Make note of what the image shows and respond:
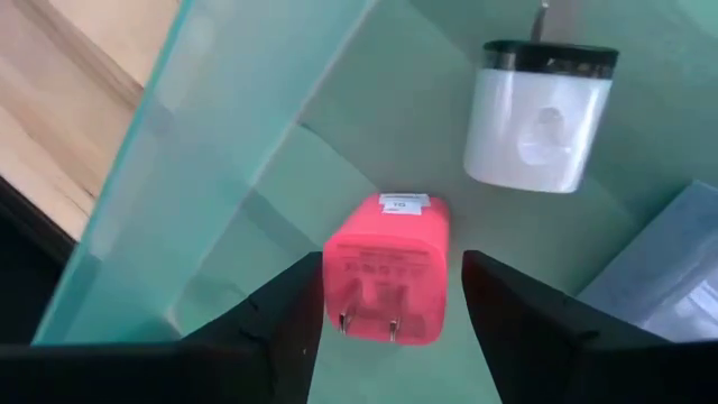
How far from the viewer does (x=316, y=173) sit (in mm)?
138

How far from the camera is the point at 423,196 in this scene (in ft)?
0.425

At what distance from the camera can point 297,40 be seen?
123 mm

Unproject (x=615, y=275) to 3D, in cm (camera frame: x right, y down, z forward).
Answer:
(8.0, 2.4, 11.6)

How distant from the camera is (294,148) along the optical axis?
0.447 feet

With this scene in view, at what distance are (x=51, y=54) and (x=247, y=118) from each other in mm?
95

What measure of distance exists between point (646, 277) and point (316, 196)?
0.359 feet

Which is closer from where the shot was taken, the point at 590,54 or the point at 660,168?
the point at 590,54

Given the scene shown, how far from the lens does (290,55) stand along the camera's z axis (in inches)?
4.95

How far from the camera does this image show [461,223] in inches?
5.11

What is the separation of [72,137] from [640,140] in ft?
0.734

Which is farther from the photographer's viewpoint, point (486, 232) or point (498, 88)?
point (486, 232)

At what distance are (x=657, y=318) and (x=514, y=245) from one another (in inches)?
1.70

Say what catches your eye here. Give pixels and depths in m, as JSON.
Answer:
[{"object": "pink plug charger", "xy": [386, 264], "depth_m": 0.093}, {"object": "white charger", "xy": [539, 118], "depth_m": 0.082}]

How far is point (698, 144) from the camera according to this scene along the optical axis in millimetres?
103

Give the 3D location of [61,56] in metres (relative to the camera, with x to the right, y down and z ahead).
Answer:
(-0.129, -0.061, 0.152)

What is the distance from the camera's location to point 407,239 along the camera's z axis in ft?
0.299

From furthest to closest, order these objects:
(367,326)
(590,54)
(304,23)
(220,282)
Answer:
(220,282)
(304,23)
(367,326)
(590,54)
